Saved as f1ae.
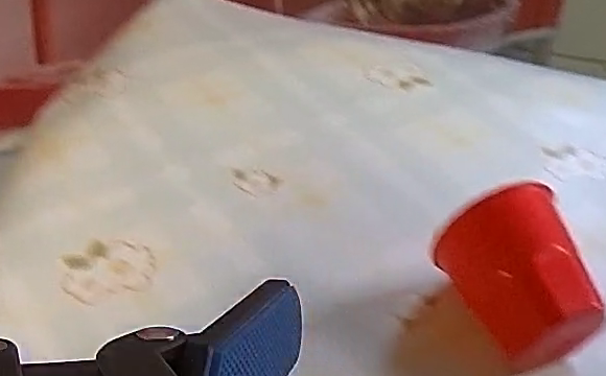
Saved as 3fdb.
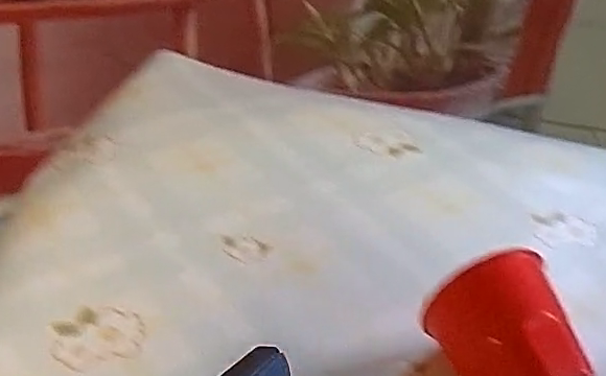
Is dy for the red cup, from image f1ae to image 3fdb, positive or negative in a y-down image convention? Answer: Positive.
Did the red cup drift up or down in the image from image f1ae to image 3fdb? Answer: Down.
